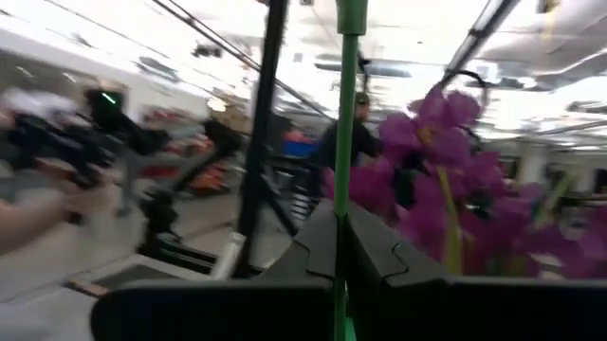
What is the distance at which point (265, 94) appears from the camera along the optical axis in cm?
63.3

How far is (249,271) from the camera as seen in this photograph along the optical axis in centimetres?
66.2

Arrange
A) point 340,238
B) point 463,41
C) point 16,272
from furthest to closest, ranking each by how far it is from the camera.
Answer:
point 463,41
point 16,272
point 340,238

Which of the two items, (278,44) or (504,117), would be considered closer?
(278,44)

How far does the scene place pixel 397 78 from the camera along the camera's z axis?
488.1 centimetres

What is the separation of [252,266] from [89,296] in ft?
5.856

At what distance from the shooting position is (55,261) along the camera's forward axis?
226.0 cm

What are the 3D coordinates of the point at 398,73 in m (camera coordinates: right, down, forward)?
(1.537, -1.521, 4.886)

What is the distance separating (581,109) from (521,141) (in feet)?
2.843

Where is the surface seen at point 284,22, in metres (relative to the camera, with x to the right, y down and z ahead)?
(-0.039, -0.305, 0.636)

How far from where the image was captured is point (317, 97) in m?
5.200

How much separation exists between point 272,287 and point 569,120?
5995 mm

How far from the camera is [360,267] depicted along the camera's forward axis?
7.5 cm

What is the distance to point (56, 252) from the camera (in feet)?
7.933

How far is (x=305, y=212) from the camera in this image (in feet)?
6.689

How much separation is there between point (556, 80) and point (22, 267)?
649.6 cm

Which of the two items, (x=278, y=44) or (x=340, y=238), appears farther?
(x=278, y=44)
